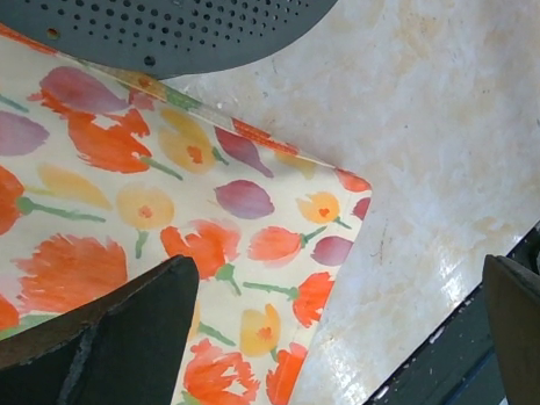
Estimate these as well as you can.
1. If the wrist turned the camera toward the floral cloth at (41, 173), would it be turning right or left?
left
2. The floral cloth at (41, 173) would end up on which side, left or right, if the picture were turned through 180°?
right
